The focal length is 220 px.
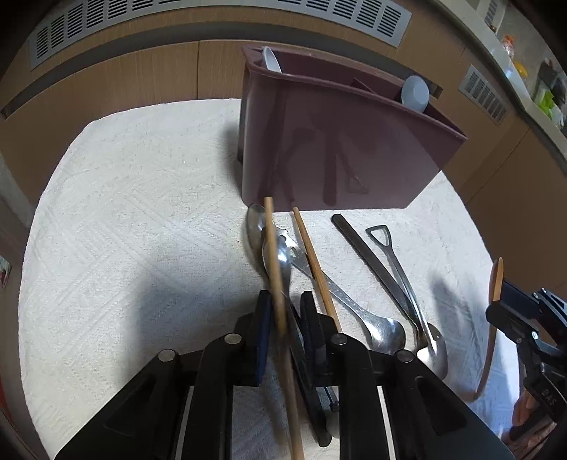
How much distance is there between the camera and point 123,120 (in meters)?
0.20

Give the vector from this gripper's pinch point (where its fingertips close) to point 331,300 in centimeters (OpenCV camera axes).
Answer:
(3.0, 0.4, 0.1)

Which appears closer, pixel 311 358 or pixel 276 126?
pixel 311 358

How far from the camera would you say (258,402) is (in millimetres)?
96

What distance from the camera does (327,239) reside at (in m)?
0.16

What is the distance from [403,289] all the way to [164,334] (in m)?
0.17

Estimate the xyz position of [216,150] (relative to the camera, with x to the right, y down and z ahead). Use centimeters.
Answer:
(-6.4, -8.5, 19.0)

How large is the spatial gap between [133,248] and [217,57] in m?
0.26

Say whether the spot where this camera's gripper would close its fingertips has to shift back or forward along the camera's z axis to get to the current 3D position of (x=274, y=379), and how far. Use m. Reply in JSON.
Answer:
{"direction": "back", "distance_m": 0.026}

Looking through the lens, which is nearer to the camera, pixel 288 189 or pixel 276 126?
pixel 276 126

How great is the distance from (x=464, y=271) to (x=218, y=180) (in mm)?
268

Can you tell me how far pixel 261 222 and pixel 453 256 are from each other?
0.21m

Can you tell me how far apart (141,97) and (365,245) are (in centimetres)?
34.6

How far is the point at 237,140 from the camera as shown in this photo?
0.669 feet

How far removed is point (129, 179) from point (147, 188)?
0.03m

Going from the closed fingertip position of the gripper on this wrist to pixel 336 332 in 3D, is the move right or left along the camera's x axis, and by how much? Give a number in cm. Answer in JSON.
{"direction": "right", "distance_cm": 2.3}

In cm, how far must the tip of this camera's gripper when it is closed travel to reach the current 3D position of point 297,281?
1.5

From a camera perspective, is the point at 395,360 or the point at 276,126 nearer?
the point at 395,360

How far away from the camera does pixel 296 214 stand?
0.525ft

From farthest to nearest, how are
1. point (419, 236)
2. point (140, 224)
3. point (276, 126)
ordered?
point (419, 236) > point (140, 224) > point (276, 126)

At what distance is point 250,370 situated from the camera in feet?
0.22

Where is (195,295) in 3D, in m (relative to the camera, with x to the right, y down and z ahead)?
(-0.053, 0.034, 0.121)

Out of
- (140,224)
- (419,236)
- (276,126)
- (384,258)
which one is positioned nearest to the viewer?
(276,126)

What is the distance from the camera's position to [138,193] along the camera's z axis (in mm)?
147

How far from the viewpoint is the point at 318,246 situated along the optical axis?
157 mm

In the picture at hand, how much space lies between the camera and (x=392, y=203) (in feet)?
0.62

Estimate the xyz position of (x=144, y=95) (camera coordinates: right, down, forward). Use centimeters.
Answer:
(-20.0, -20.7, 21.3)
